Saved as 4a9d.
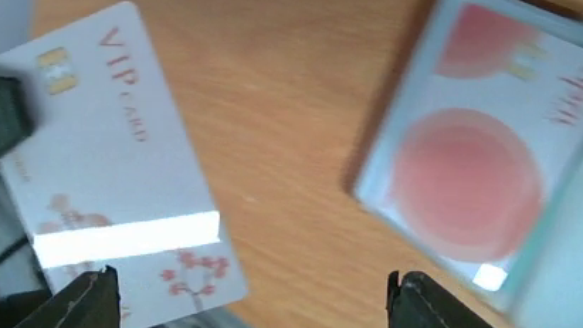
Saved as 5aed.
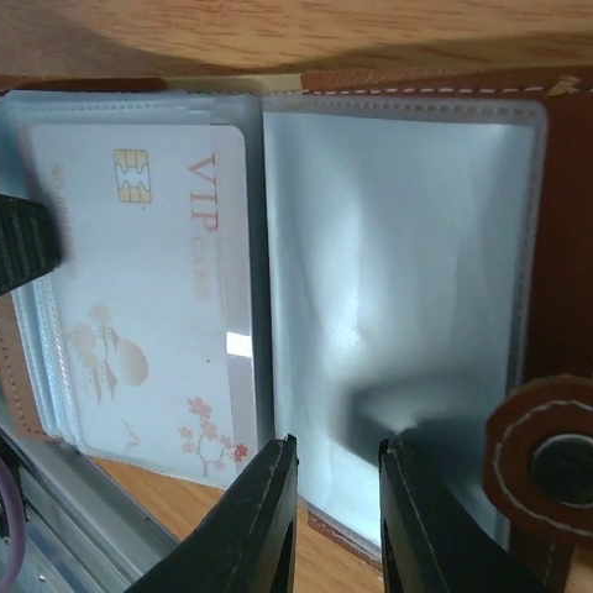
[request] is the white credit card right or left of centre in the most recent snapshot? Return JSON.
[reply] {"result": "left"}
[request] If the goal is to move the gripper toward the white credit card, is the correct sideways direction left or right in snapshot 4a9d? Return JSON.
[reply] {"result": "left"}
